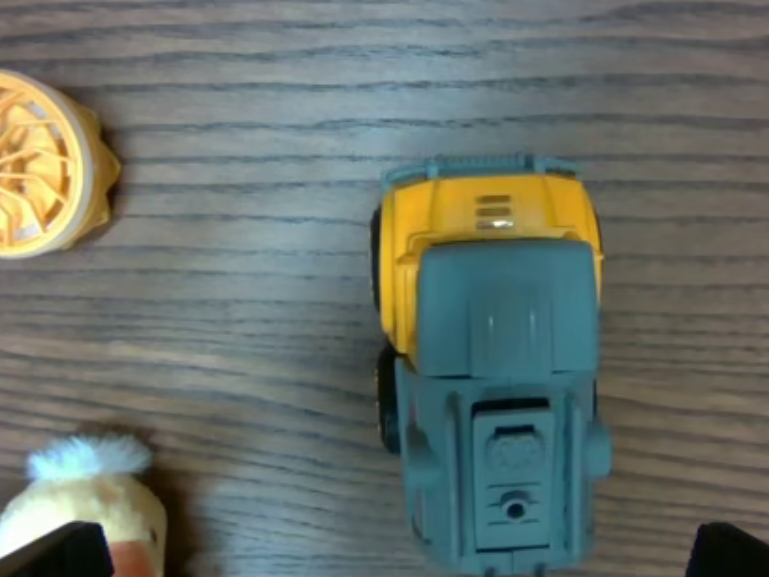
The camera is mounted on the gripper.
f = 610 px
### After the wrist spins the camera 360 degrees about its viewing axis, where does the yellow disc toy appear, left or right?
Left.

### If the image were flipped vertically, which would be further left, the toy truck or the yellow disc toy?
The yellow disc toy.

